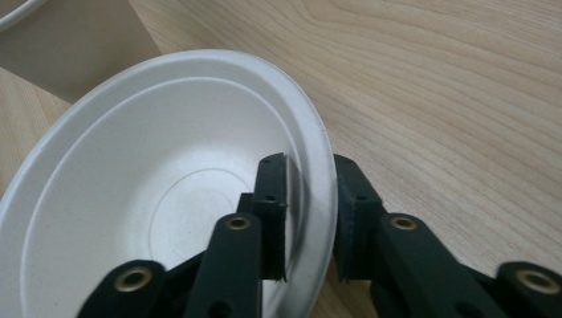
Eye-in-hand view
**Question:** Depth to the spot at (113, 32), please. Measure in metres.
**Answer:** Around 0.132m.

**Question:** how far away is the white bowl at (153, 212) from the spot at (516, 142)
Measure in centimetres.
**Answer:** Around 16.7cm.

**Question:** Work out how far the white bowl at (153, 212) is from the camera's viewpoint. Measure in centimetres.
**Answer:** Around 14.1cm.

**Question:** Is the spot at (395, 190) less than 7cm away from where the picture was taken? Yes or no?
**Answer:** No.

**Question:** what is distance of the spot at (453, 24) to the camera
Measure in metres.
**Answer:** Around 0.154m.

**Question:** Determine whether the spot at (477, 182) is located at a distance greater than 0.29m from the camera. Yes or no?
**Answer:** No.

